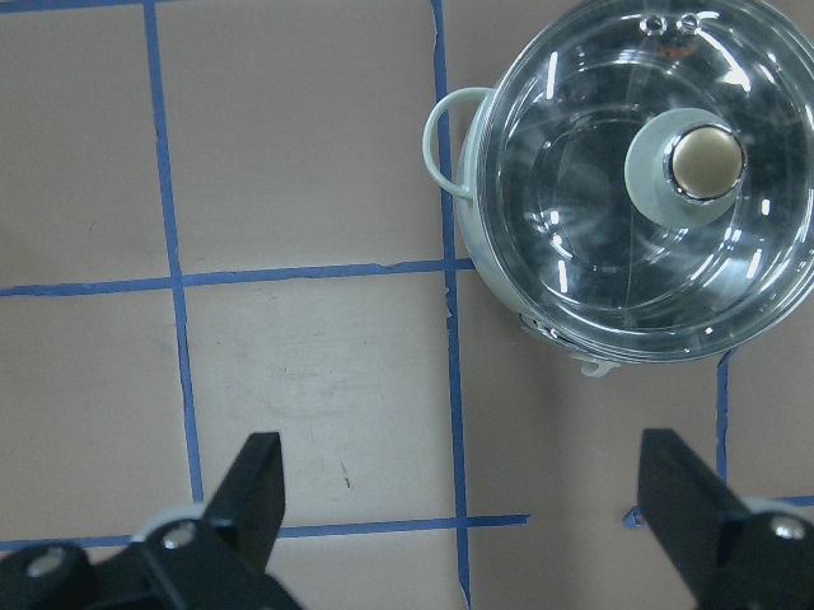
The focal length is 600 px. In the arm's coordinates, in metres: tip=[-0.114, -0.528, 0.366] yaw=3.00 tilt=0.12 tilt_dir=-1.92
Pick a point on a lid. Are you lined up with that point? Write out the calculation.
Lid: pixel (599, 216)
Going straight down, the gripper lands at: (429, 310)
Gap right in the image ≈ 0.124 m
Gap up in the image ≈ 0.075 m
Image right, in the arm's axes = (cos(yaw), sin(yaw)) = (cos(3.00), sin(3.00)) = (-0.990, 0.141)
Image up, in the arm's axes = (-sin(yaw), cos(yaw)) = (-0.141, -0.990)
Move = gap right · image right + gap up · image up = 0.124 · (-0.990, 0.141) + 0.075 · (-0.141, -0.990) = (-0.133, -0.057) m
New position = tip + move = (-0.114, -0.528) + (-0.133, -0.057) = (-0.247, -0.585) m
Length of the move = √((-0.133)² + (-0.057)²) = 0.145 m
Lined up (within 0.02 m)? 0.145 ≥ 0.02, so no
